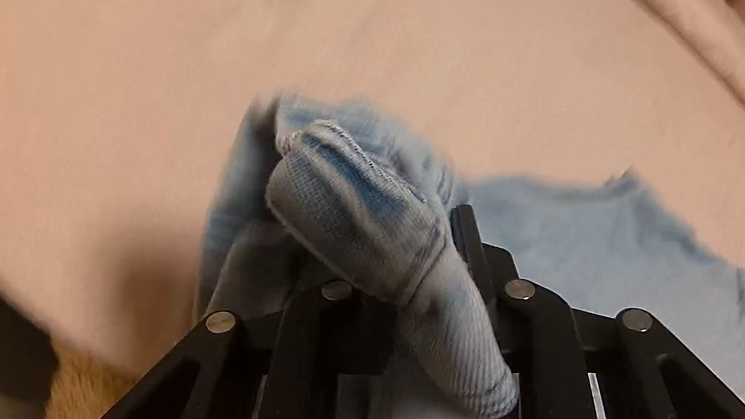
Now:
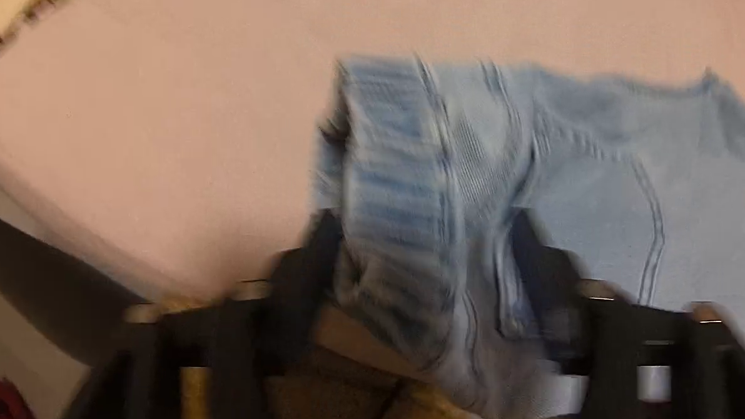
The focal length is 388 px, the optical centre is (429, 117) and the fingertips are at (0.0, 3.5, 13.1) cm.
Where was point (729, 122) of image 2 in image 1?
[644, 221]
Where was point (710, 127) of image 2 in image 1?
[623, 227]
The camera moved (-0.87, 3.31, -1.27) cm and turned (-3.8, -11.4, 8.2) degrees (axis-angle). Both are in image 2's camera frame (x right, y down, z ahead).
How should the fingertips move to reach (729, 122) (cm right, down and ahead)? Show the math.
Match in image 1: (644, 221)
Lens distortion: too large to triangulate
Estimated depth ≈ 24.1 cm
Right of the camera ≈ 23.9 cm
Down from the camera ≈ 0.4 cm
From the fingertips = (right, down, depth) − fingertips = (23.9, 0.4, 24.1) − (0.0, 3.5, 13.1) = (23.9, -3.1, 11.0) cm
Between the fingers? no
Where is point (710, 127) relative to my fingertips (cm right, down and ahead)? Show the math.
Match in image 1: (623, 227)
Lens distortion: too large to triangulate
Estimated depth ≈ 24.2 cm
Right of the camera ≈ 21.7 cm
Down from the camera ≈ 0.8 cm
From the fingertips = (right, down, depth) − fingertips = (21.7, 0.8, 24.2) − (0.0, 3.5, 13.1) = (21.7, -2.7, 11.1) cm
Between the fingers? no
